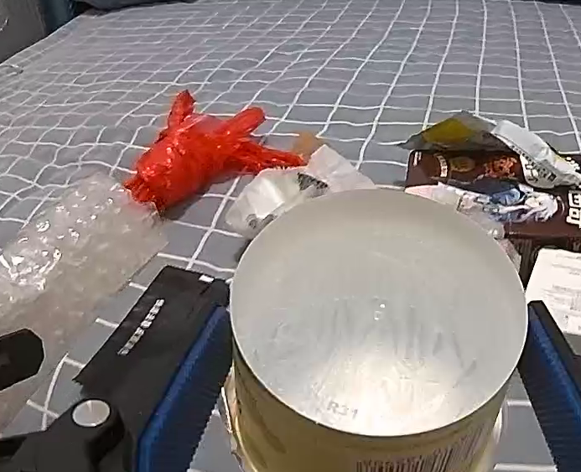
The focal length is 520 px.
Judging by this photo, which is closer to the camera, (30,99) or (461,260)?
(461,260)

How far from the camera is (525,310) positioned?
0.327 feet

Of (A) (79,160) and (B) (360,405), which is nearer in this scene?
(B) (360,405)

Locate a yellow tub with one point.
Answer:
[377, 350]

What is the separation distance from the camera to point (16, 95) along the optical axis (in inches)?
28.23

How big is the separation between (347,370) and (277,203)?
25.4 cm

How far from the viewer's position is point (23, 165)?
52.4cm

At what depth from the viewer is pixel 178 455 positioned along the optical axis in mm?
82

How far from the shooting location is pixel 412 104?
52.3 cm

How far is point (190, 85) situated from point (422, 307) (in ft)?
1.989

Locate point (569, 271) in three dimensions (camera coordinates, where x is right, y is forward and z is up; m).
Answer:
(0.152, 0.255, -0.022)

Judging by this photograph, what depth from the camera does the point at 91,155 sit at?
518 mm

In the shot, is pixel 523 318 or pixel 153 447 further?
pixel 523 318

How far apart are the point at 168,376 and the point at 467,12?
2.817 ft

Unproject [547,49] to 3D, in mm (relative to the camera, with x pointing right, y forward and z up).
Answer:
(354, 624, 259)

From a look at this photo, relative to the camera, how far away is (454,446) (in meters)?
0.095

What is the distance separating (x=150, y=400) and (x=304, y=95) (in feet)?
1.713

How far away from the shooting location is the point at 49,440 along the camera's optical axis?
0.071 m
